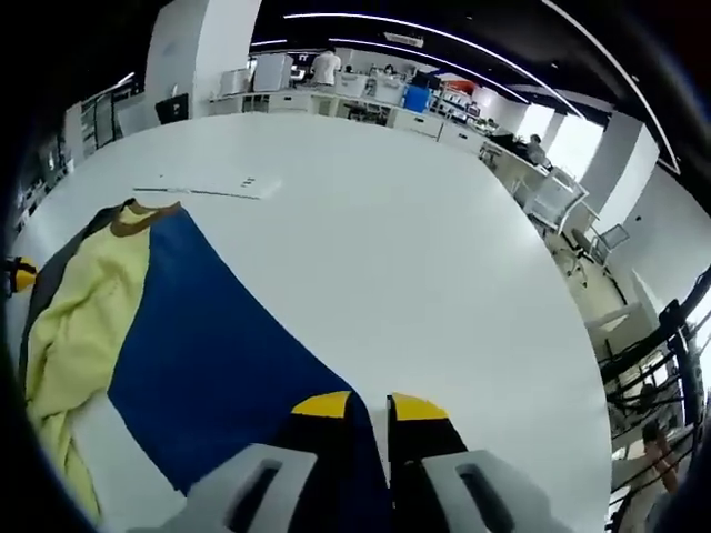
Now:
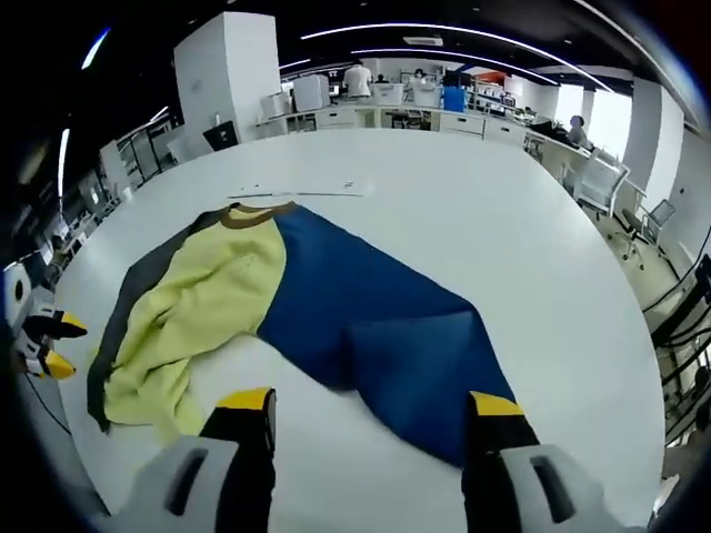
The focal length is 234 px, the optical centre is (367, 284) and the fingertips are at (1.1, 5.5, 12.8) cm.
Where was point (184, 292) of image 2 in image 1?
[63, 322]
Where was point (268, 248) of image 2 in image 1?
[131, 270]
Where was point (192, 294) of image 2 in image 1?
[66, 326]
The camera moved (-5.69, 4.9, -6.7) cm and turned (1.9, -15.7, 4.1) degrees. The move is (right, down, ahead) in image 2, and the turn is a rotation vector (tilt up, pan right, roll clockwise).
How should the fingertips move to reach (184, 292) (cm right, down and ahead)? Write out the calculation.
Same point in image 1: (63, 322)
Lens distortion: too large to triangulate
Depth ≈ 20.7 cm
Right of the camera ≈ -20.8 cm
Down from the camera ≈ 0.9 cm
Offset = (right, down, depth) - fingertips = (-20.8, 0.9, 20.7) - (1.1, 5.5, 12.8) = (-21.9, -4.6, 7.9) cm
Would closing now pinch that exact spot? no
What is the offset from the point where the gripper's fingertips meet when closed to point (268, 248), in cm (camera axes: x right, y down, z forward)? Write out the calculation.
Same point in image 1: (131, 270)
Lens distortion: too large to triangulate
Depth ≈ 24.8 cm
Right of the camera ≈ -11.3 cm
Down from the camera ≈ -4.2 cm
Offset = (right, down, depth) - fingertips = (-11.3, -4.2, 24.8) - (1.1, 5.5, 12.8) = (-12.4, -9.7, 12.0) cm
Would closing now pinch that exact spot? no
